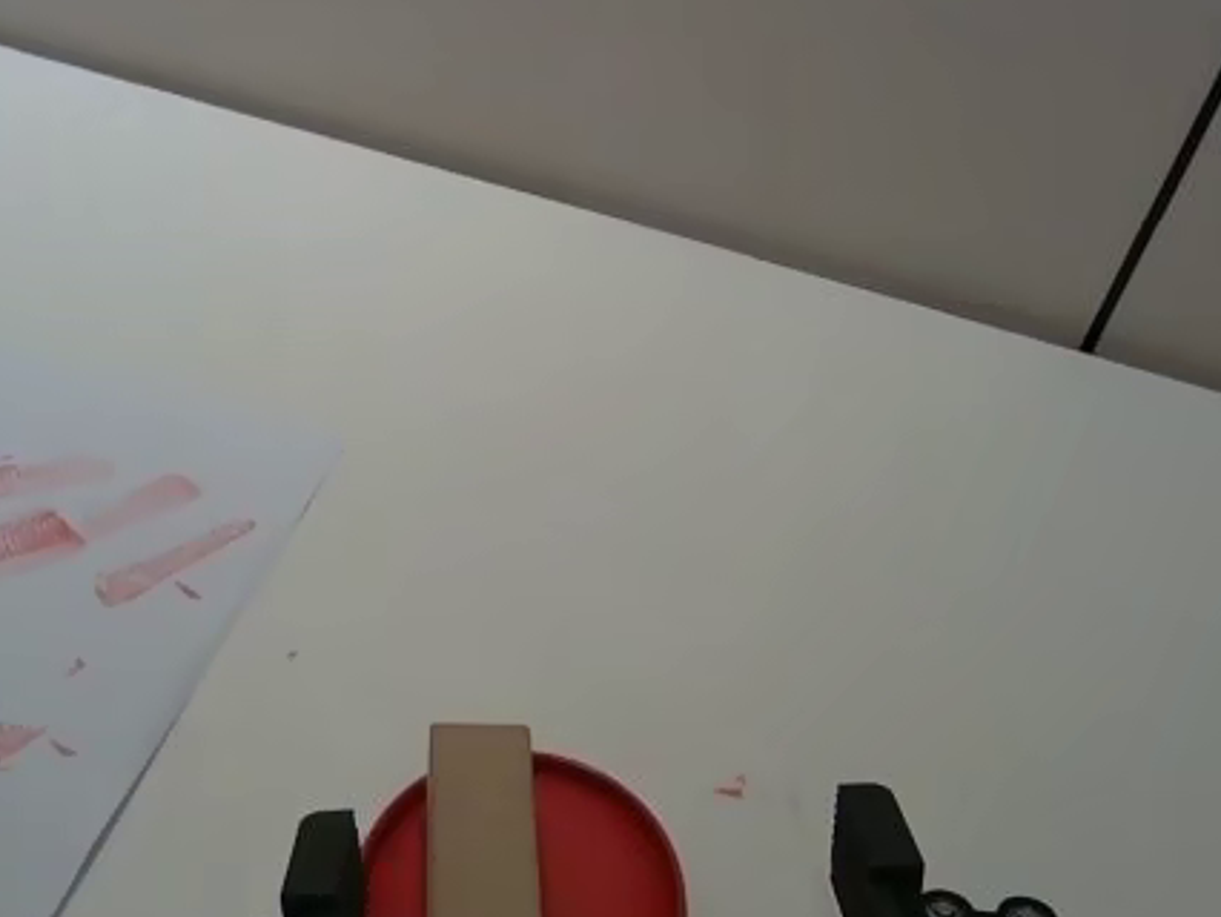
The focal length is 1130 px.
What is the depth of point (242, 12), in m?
0.44
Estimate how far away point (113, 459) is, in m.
0.30
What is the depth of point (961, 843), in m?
0.26
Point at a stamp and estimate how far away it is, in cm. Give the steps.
Position in the image: (477, 869)
Edge pixels: (425, 881), (537, 881)
Apparent span = 537 - 425 = 112 px
True span ≈ 1.9 cm
Depth = focal length * true span / apparent span = 1130 * 1.9 / 112 = 19.2 cm
